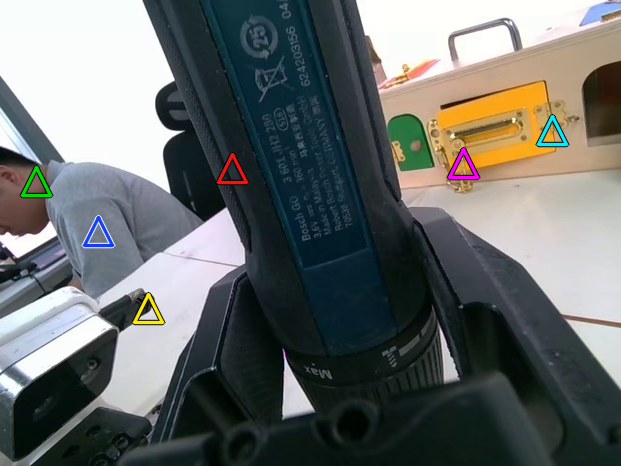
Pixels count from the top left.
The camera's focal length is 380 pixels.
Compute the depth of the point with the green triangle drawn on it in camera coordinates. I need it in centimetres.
It's roughly 88.6 cm from the lens.
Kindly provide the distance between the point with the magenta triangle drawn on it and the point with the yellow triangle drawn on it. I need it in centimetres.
It's about 32.9 cm.
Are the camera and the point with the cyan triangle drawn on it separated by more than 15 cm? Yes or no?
yes
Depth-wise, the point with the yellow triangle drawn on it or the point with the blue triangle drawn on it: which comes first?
The point with the yellow triangle drawn on it sits closer.
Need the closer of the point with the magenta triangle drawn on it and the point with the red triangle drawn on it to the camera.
Going with the point with the red triangle drawn on it.
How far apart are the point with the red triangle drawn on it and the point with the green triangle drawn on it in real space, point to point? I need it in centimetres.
Close to 104.7 cm.
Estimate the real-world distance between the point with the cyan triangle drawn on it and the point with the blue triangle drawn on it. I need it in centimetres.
The distance is about 85.8 cm.
